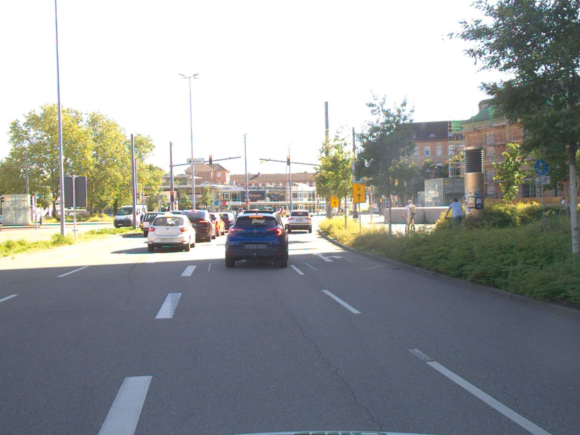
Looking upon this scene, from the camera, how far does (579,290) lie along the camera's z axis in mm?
8282

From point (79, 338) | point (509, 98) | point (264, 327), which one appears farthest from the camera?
point (509, 98)

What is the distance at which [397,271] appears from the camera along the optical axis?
50.7 ft

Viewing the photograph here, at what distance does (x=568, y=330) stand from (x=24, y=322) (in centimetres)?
752

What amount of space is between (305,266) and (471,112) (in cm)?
5670

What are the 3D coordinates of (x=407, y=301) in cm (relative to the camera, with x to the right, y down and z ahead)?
(206, 141, 1017)

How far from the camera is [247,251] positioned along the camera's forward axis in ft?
53.2

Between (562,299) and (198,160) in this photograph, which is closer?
(562,299)

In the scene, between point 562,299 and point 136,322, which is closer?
point 136,322

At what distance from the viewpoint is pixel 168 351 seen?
21.8 ft

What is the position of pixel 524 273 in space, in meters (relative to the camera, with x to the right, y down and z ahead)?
(4.20, 0.96, 10.36)

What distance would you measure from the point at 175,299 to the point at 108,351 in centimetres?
397

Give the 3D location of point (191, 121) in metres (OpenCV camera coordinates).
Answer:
(-9.85, -9.11, 58.89)

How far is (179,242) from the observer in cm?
2343

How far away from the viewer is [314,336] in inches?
290

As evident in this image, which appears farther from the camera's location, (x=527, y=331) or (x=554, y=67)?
(x=554, y=67)

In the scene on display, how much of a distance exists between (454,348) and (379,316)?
220 centimetres

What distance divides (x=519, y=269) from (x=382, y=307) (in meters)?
2.86

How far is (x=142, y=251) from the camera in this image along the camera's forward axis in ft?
77.3

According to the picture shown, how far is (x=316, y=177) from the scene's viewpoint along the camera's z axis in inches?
1701

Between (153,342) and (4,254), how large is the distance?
587 inches

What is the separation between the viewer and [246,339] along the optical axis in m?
7.22

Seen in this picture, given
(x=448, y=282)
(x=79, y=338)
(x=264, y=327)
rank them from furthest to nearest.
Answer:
(x=448, y=282) → (x=264, y=327) → (x=79, y=338)
